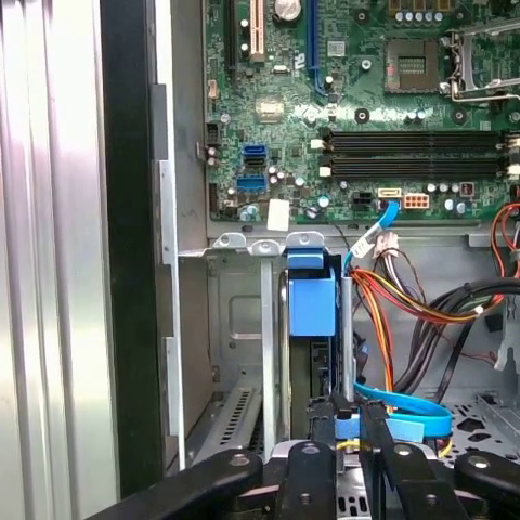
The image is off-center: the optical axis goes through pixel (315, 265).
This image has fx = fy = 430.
### Measured from the camera, what are the coordinates of the processor chip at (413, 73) along x right, y down, z forward? Please use cm.
(7.7, -15.2, 33.6)

